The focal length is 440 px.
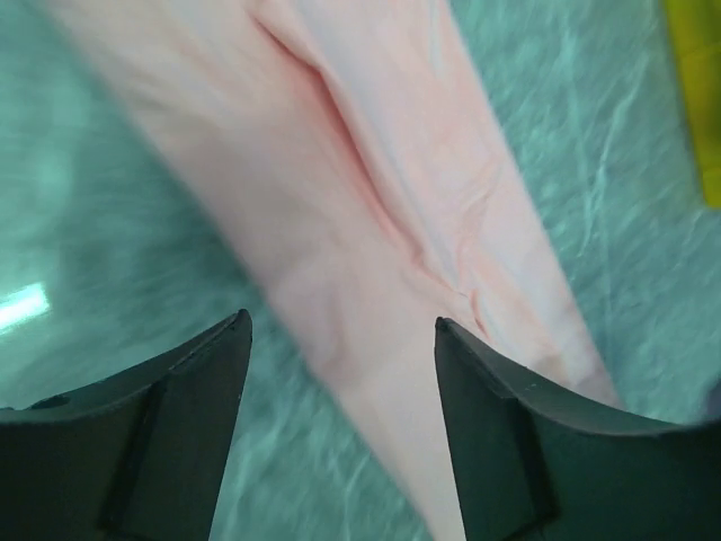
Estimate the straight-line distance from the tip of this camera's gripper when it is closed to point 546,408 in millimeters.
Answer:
84

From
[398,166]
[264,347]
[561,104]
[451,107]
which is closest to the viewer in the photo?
[264,347]

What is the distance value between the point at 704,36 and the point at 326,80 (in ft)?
1.38

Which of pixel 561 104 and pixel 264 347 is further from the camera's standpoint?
pixel 561 104

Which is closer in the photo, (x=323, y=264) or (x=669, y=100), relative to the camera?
(x=323, y=264)

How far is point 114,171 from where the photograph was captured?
8.01 inches

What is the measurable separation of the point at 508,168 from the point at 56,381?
1.027 feet

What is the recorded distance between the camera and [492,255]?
12.93 inches

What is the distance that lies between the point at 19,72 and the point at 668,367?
587 millimetres

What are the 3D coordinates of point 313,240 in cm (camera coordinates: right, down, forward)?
(-2.6, -1.9, 25.6)

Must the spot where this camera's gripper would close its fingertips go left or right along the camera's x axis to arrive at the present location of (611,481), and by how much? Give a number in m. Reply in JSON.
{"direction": "right", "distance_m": 0.035}

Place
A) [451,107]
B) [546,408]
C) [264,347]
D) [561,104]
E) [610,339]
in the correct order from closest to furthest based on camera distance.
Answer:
[546,408]
[264,347]
[451,107]
[561,104]
[610,339]

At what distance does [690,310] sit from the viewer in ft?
1.61

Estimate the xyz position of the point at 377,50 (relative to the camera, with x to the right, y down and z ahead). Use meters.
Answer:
(0.012, -0.138, 0.271)

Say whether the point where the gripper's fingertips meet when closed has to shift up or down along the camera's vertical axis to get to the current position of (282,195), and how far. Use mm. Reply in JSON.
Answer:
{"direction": "up", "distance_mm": 61}

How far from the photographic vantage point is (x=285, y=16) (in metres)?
0.24

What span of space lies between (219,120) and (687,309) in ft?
1.73

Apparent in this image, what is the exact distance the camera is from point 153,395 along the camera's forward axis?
82mm

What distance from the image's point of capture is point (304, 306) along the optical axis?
0.832ft

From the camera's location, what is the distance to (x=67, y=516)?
0.06 meters

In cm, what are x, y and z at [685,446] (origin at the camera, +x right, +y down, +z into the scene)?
(3.0, 1.6, 4.0)

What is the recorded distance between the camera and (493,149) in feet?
1.07

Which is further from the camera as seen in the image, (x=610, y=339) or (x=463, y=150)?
(x=610, y=339)

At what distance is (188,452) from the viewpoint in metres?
0.10

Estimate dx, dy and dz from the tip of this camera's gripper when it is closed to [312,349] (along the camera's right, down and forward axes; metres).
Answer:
(-0.021, 0.027, 0.108)

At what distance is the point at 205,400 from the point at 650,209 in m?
0.48

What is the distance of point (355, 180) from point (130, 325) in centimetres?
14.7
